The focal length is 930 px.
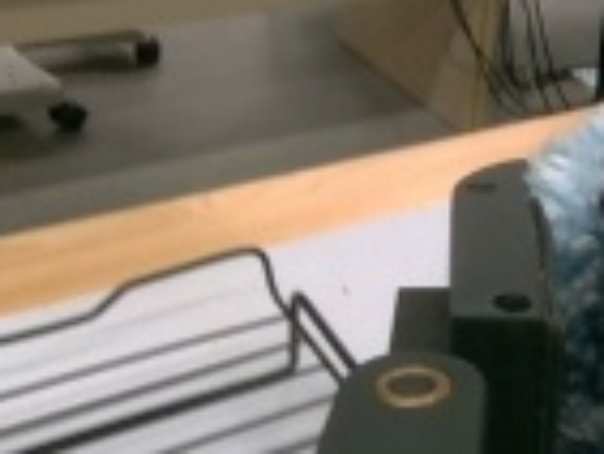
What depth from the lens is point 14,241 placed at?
0.529 metres

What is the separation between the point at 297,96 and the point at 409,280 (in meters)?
1.601

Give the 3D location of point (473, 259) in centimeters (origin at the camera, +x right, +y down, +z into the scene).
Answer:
(1.6, 0.3, 8.4)

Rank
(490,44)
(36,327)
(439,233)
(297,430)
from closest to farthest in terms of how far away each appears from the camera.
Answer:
(297,430) → (36,327) → (439,233) → (490,44)

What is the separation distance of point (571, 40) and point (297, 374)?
1.783 metres

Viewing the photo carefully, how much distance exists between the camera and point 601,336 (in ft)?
0.297

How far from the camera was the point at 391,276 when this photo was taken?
472 millimetres

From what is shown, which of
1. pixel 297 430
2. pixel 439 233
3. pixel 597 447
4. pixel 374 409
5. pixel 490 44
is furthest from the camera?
pixel 490 44

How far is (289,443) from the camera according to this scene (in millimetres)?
380

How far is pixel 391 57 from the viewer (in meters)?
2.128

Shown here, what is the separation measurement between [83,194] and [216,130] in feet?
1.081

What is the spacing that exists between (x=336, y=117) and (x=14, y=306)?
1516 mm

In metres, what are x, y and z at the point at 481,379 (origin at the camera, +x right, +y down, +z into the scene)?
(0.014, 0.012, 0.071)

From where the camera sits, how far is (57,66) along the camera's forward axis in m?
2.135

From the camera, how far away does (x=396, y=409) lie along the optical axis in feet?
0.224

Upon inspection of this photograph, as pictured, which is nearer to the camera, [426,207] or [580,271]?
[580,271]

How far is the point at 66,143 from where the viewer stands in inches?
72.42

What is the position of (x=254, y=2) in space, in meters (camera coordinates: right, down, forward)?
(-0.074, -0.379, 1.582)

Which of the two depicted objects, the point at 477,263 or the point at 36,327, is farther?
the point at 36,327

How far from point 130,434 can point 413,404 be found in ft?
1.089

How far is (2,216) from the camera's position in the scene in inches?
63.50

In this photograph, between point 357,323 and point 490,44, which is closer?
point 357,323

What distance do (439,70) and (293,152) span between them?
37.8 centimetres
